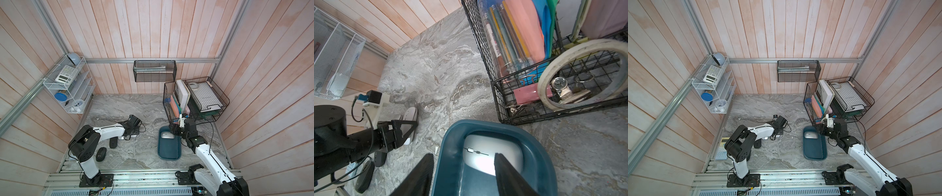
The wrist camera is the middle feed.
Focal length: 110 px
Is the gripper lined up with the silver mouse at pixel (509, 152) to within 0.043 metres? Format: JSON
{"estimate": false}
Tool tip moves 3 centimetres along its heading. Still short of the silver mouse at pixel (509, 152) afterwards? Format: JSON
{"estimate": true}
